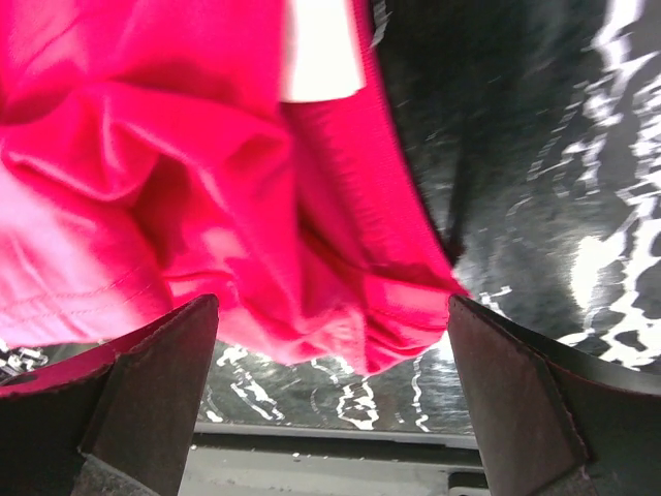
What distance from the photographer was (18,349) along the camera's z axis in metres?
0.258

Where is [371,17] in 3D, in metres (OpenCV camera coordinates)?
(0.010, -0.062, 0.106)

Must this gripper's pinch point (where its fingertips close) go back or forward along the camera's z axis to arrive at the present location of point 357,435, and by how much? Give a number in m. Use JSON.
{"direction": "forward", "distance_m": 0.124}

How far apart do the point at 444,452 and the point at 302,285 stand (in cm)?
20.0

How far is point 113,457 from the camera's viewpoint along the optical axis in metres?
0.080

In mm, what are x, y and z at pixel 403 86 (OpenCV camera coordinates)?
(20, -48, 116)

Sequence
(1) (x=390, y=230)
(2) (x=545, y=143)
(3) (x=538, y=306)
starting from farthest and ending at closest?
(3) (x=538, y=306) → (1) (x=390, y=230) → (2) (x=545, y=143)

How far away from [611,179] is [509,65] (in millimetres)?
51

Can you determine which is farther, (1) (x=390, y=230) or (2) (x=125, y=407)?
(1) (x=390, y=230)

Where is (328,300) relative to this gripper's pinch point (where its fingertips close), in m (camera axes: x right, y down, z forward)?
(0.000, -0.003, -0.008)

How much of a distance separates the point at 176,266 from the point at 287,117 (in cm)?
6.4

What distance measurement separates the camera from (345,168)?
128 mm

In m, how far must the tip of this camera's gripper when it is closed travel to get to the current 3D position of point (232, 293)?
0.035

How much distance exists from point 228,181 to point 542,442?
9.7 cm

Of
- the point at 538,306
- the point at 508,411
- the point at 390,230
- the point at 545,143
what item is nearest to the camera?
the point at 508,411

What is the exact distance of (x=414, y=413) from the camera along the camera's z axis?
0.774 feet

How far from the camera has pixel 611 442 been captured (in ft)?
0.202

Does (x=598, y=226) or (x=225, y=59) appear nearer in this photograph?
(x=225, y=59)

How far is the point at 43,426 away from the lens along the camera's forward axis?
0.062 meters

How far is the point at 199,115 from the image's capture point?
0.344 feet

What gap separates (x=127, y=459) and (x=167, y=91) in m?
0.089

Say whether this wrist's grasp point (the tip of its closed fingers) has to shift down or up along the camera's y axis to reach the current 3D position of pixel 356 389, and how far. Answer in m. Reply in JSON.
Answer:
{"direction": "down", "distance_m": 0.057}

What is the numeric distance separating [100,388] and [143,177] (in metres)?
0.057

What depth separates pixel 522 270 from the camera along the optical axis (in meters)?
0.154

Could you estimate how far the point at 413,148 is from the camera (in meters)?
0.128

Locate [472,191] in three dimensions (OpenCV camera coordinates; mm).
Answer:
(46, -20, 135)

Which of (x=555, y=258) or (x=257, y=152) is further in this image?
(x=555, y=258)
